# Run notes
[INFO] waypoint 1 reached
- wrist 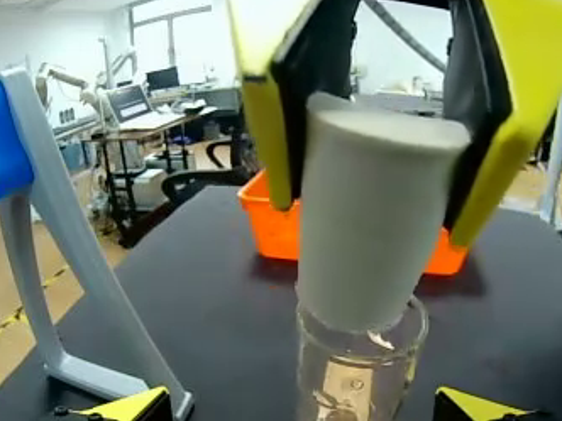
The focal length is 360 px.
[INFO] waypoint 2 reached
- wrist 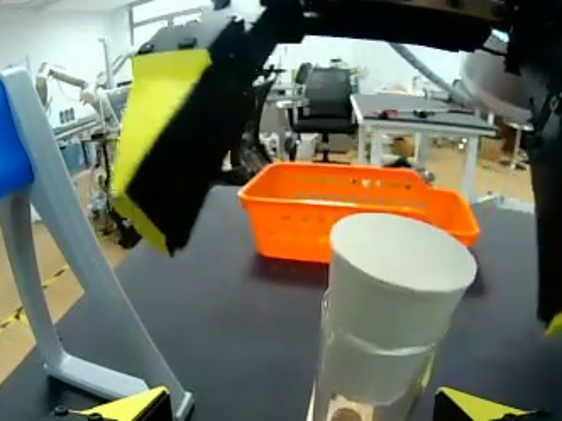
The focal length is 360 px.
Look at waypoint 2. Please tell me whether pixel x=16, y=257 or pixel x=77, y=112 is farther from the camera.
Pixel x=77, y=112, I'd say.

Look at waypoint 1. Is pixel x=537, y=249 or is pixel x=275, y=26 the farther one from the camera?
That would be pixel x=537, y=249.

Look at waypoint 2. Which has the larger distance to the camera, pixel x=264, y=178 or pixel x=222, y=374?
The more distant is pixel x=264, y=178.

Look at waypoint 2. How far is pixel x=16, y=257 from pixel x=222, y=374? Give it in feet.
I'd say 0.7 feet.

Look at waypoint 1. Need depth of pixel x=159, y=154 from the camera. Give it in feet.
Roughly 9.8 feet from the viewpoint.

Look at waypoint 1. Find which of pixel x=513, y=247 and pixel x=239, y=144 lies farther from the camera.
Pixel x=239, y=144 is farther.

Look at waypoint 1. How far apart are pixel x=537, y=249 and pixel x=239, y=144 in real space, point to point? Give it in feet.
About 3.5 feet apart.

